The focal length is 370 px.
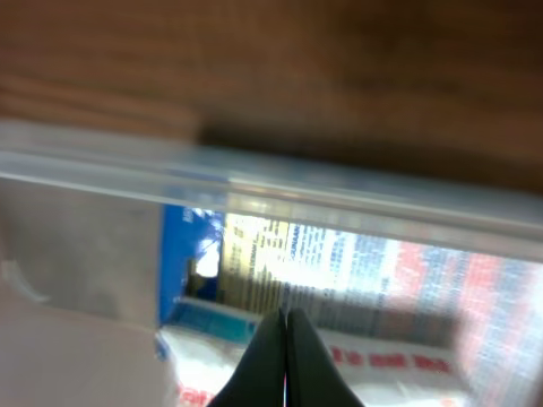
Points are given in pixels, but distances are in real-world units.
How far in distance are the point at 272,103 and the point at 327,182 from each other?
0.156 ft

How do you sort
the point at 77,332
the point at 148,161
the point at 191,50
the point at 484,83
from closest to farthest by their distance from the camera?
the point at 484,83 → the point at 191,50 → the point at 148,161 → the point at 77,332

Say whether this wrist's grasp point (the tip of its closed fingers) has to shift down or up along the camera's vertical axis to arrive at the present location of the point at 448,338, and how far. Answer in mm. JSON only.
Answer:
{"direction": "down", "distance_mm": 36}

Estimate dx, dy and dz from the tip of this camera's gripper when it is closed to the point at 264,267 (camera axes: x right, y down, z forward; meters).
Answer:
(-0.007, -0.003, 0.086)

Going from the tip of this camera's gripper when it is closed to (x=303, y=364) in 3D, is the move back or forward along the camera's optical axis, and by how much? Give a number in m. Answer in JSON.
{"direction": "back", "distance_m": 0.030}

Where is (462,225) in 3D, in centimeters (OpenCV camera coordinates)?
(9.3, 1.1, 17.5)

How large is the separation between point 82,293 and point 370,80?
0.21 m

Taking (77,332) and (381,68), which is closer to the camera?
(381,68)

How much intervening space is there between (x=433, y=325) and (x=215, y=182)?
0.14 m

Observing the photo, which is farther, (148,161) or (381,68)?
(148,161)

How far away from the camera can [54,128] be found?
207mm

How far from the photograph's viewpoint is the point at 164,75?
18.7cm

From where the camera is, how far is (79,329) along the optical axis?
0.761ft

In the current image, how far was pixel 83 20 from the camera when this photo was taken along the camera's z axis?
0.19m

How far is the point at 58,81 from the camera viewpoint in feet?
0.65

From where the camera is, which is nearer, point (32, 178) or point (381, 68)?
point (381, 68)

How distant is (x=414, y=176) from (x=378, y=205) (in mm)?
22

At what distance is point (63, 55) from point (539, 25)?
226 mm

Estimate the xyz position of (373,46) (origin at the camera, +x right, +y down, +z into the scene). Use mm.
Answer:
(47, -71, 164)

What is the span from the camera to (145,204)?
8.20 inches

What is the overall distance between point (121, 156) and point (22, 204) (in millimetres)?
76

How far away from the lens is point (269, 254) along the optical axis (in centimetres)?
18.0

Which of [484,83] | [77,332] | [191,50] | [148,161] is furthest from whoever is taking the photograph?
[77,332]

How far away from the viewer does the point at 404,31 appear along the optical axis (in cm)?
16.0

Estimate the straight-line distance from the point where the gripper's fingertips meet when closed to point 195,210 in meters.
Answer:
0.10

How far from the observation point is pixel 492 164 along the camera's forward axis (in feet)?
0.55

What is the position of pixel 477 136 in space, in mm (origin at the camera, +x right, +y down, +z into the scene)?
(95, -31, 165)
